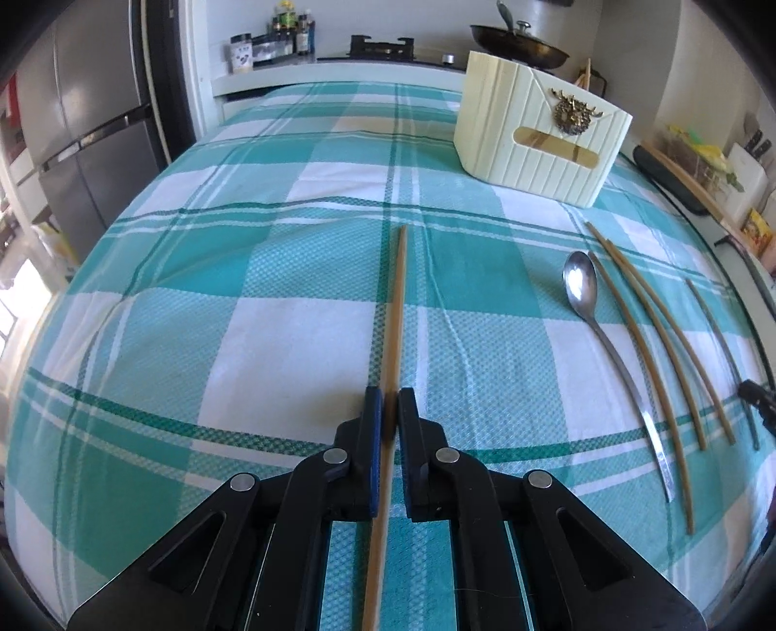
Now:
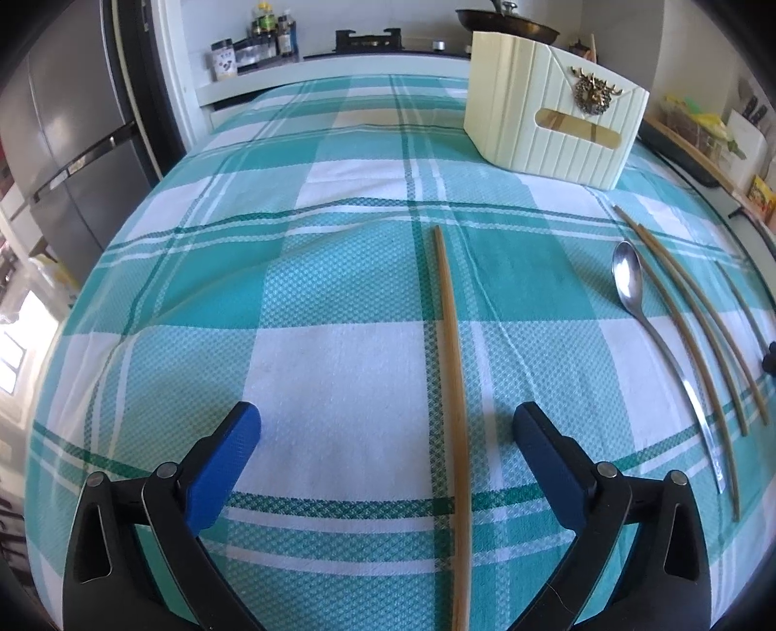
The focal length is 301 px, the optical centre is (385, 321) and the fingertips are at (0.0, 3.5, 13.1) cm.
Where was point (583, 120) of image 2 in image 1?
[561, 139]
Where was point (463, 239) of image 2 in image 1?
[426, 239]
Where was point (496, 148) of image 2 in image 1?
[476, 161]
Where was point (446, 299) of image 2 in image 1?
[398, 286]
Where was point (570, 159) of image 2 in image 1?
[546, 176]
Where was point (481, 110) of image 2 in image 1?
[466, 125]
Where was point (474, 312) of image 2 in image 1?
[422, 299]
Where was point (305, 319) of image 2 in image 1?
[279, 292]
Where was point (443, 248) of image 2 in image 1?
[404, 244]
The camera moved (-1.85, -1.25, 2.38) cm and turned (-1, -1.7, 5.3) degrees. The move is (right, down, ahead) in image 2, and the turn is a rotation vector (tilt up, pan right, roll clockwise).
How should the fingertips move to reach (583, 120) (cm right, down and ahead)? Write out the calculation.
Match in image 1: (561, 139)
Lens distortion: too large to triangulate
Estimated depth ≈ 17.0 cm
Right of the camera ≈ 16.9 cm
Down from the camera ≈ -17.2 cm
From the fingertips = (right, down, depth) - fingertips = (16.9, -17.2, 17.0) - (0.0, 3.5, 13.1) = (16.9, -20.7, 3.9) cm
Between the fingers? no
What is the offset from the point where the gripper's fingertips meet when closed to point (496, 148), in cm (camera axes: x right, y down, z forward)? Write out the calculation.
Match in image 1: (476, 161)
Lens distortion: too large to triangulate
Estimated depth ≈ 21.7 cm
Right of the camera ≈ 9.7 cm
Down from the camera ≈ -15.1 cm
From the fingertips = (right, down, depth) - fingertips = (9.7, -15.1, 21.7) - (0.0, 3.5, 13.1) = (9.7, -18.6, 8.6) cm
Between the fingers? no
